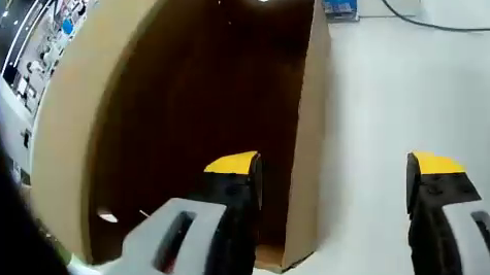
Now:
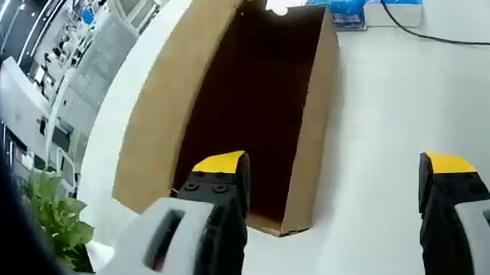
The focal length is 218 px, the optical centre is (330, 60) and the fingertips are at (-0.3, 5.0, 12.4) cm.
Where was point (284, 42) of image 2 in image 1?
[268, 35]
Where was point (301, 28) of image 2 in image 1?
[290, 12]
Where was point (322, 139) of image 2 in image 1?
[319, 146]
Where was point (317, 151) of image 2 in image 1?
[316, 161]
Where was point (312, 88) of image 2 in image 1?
[307, 81]
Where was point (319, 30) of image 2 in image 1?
[311, 12]
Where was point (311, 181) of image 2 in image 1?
[308, 200]
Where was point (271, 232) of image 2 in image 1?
[272, 268]
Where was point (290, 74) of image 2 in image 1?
[279, 68]
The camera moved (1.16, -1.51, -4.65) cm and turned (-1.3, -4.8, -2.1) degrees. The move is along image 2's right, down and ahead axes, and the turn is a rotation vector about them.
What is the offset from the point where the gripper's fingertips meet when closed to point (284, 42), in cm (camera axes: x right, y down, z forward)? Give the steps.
In image 1: (268, 35)
Lens distortion: small
Without the rotation = (268, 35) rotated by (1.3, 4.8, 2.1) degrees = (288, 29)
Parallax in y = 29 - 42 = -13 px
Pixels from centre = 29 - 60 = -31 px
Depth = (focal length * move down - pixels from centre * move ahead) / parallax = (218 * (-1.51) - (-31) * (-4.65)) / (-13) = (-329.18 - 144.15) / (-13) = -473.33 / (-13) = 36.4 cm
Right of the camera: about -7.9 cm
Down from the camera: about -3.1 cm
Offset = (right, down, depth) - fingertips = (-7.9, -3.1, 36.4) - (-0.3, 5.0, 12.4) = (-7.6, -8.1, 24.0) cm
Between the fingers? no
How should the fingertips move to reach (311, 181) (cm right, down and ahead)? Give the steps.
In image 1: (308, 200)
Lens distortion: too large to triangulate
Estimated depth: about 22.5 cm
Right of the camera: about -2.3 cm
Down from the camera: about 14.1 cm
Offset = (right, down, depth) - fingertips = (-2.3, 14.1, 22.5) - (-0.3, 5.0, 12.4) = (-2.0, 9.1, 10.1) cm
Between the fingers? no
